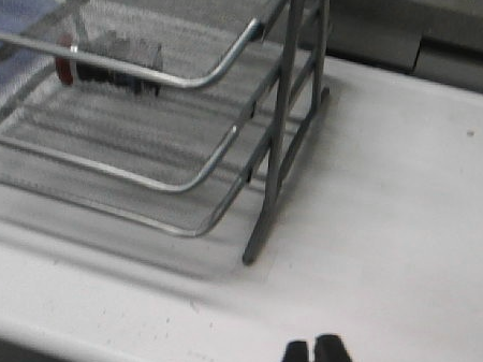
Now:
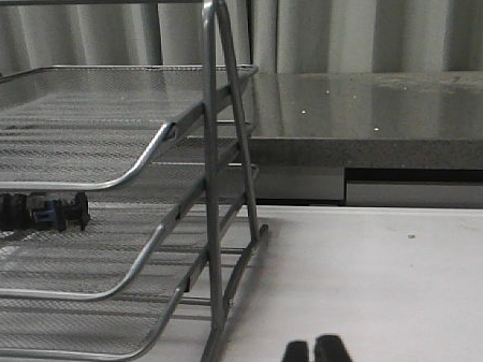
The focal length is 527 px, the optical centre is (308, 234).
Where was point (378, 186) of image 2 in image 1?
[452, 63]
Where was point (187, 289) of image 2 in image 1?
[248, 179]
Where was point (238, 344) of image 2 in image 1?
[284, 225]
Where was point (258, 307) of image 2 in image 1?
[306, 188]
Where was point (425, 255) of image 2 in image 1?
[479, 159]
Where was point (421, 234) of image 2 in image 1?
[481, 133]
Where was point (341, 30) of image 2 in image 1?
out of view
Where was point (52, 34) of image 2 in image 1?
out of view
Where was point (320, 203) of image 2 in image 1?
[387, 68]
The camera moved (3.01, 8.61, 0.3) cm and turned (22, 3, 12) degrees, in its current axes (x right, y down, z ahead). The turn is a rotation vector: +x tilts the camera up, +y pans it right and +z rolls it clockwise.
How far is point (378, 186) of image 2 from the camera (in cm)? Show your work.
Same point in image 1: (452, 63)
Lens distortion: small
Without the rotation = (452, 63) rotated by (-22, -3, -12) degrees = (400, 249)
Disparity in y = 249 - 186 = 63 px
Pixels from centre = 249 - 234 = 15 px
Depth = (focal length · move down - pixels from centre · move ahead) / disparity = (527 · 8.61 - 15 · 0.3) / 63 = (4537.47 - 4.5) / 63 = 4532.97 / 63 = 72.0 cm
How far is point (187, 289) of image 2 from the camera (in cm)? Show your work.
Same point in image 1: (248, 179)
Lens distortion: small
Without the rotation = (248, 179) rotated by (-22, -3, -12) degrees = (228, 402)
Disparity in y = 402 - 289 = 113 px
Pixels from centre = 402 - 234 = 168 px
Depth = (focal length · move down - pixels from centre · move ahead) / disparity = (527 · 8.61 - 168 · 0.3) / 113 = (4537.47 - 50.4) / 113 = 4487.07 / 113 = 39.7 cm
